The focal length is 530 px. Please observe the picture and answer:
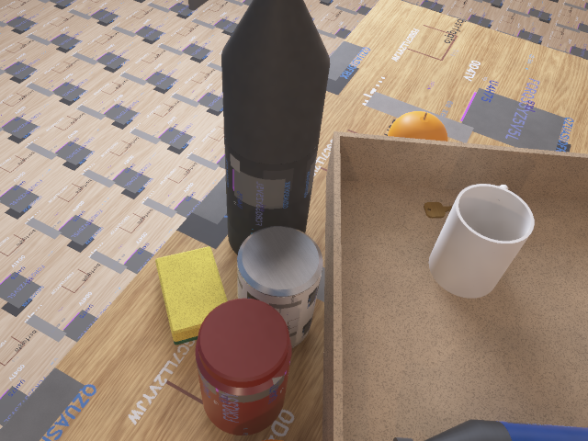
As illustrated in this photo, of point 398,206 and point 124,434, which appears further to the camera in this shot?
point 398,206

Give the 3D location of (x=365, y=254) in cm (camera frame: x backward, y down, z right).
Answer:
(-59.6, 3.8, 8.0)

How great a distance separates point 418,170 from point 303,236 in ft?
0.791

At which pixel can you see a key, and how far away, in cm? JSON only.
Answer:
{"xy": [435, 209], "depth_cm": 64.2}

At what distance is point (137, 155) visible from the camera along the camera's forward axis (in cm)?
193.7

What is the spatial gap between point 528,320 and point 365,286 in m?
0.174

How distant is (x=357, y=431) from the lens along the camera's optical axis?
47.0 centimetres

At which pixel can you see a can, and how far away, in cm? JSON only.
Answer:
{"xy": [282, 275], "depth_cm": 44.1}

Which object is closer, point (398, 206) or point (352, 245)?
point (352, 245)

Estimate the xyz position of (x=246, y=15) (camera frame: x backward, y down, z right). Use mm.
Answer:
(-395, -153, -35)

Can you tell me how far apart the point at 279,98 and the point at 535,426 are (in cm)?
33.3

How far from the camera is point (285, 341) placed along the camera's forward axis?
1.299ft

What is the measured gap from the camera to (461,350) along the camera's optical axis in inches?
20.79

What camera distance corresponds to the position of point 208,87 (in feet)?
7.288

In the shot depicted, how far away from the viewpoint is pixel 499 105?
796 millimetres

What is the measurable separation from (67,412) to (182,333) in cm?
11.7

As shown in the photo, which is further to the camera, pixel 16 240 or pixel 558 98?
pixel 16 240

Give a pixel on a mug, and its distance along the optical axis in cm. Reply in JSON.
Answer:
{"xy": [475, 254], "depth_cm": 51.4}

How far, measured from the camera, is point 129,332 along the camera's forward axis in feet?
1.698

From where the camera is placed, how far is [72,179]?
1.840 m

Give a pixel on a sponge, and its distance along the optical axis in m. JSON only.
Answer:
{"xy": [189, 290], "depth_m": 0.522}
